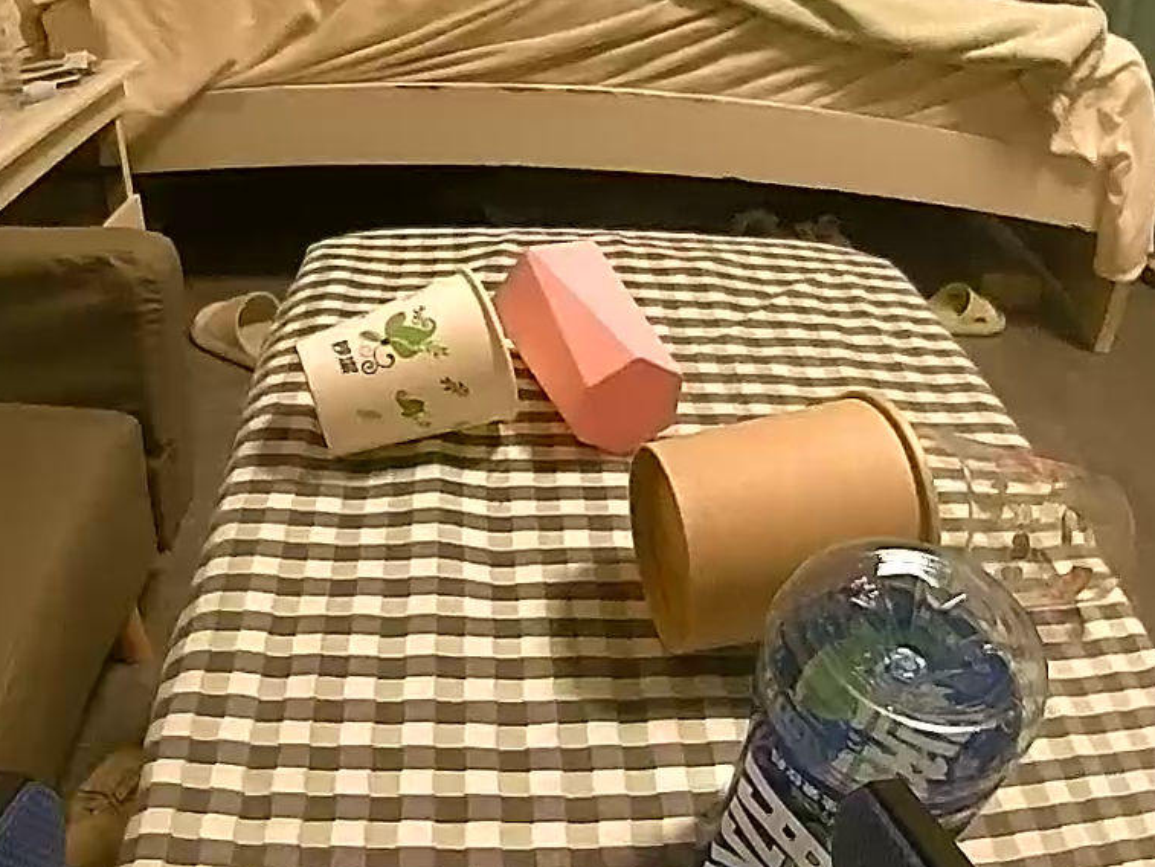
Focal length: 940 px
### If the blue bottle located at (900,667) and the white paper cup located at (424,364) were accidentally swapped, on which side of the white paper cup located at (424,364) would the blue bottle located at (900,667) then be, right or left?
Left

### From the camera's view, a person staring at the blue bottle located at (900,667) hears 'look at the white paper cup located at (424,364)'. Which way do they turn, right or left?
Left

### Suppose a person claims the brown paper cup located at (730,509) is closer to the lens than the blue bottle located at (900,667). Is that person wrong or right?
Wrong

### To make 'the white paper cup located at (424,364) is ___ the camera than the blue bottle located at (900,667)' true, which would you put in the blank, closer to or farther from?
Farther from

